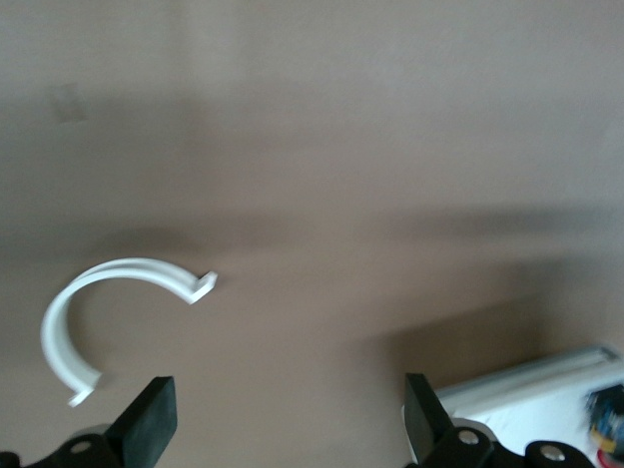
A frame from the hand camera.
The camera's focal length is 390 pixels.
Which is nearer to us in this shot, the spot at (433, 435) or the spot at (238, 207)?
the spot at (433, 435)
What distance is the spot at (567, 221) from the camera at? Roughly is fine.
42 centimetres
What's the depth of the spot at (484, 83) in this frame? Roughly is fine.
36 centimetres
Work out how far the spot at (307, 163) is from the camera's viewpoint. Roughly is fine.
36 centimetres
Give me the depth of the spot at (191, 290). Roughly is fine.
38 centimetres
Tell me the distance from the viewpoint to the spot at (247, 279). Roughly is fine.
40 centimetres
